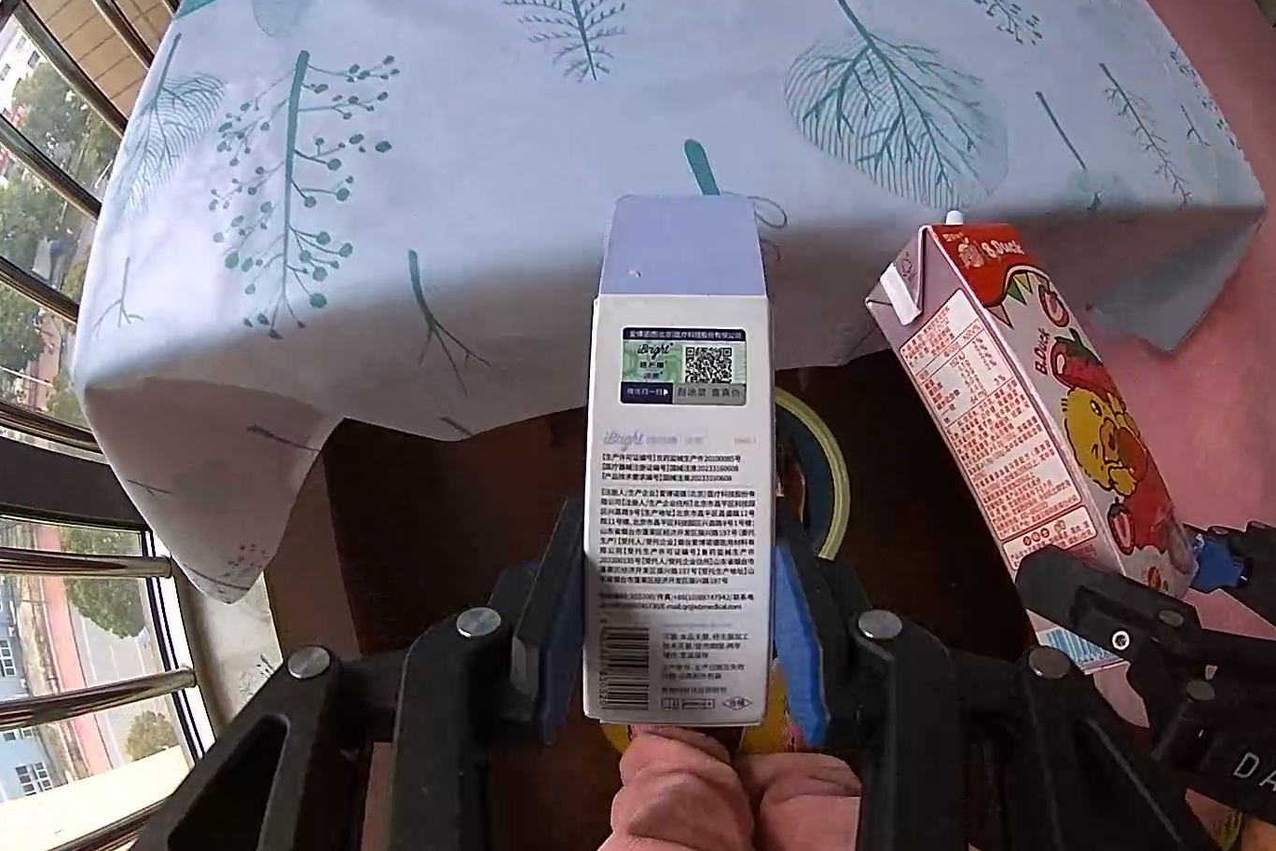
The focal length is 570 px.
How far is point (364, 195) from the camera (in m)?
0.159
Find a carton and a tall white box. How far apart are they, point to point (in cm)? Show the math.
Carton: pixel (1027, 422), depth ≈ 13.3 cm
Tall white box: pixel (679, 487), depth ≈ 10.4 cm
Difference across the image ≈ 9.5 cm
Depth difference = 13.3 - 10.4 = 2.9 cm
Total distance = √(difference across the image² + depth difference²) = √(9.5² + 2.9²) = 9.9 cm
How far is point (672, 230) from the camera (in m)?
0.121
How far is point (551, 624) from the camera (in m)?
0.076
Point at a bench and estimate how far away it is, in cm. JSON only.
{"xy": [580, 115], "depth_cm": 17.1}
